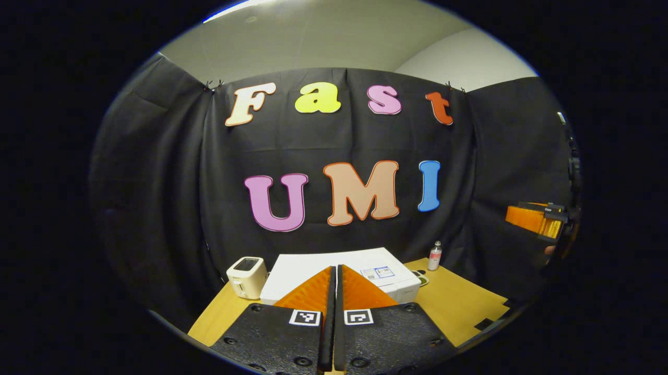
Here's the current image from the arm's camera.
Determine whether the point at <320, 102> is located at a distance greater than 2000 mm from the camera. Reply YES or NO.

NO

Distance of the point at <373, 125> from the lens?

That's 724 mm.

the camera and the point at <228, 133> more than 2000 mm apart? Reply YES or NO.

NO

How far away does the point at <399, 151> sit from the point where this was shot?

It's roughly 727 mm from the lens.

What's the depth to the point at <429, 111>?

Somewhere near 749 mm.

